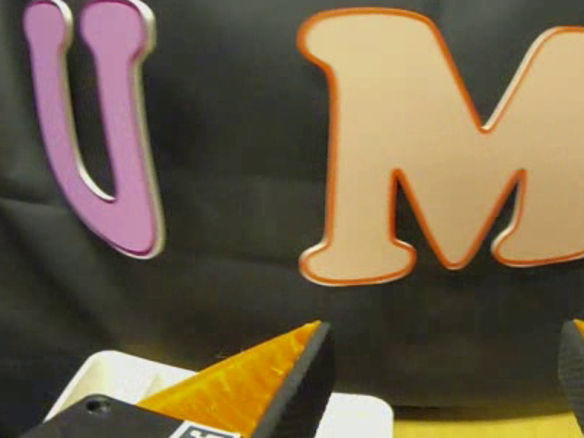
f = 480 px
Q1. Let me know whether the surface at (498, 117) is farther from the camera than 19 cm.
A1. Yes.

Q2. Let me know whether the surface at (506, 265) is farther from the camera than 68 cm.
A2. No.

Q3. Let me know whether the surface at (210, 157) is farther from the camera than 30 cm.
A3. Yes.

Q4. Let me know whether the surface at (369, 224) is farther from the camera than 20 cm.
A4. Yes.

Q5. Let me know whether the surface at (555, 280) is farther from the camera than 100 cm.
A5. No.

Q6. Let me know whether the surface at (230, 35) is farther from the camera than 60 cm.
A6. No.

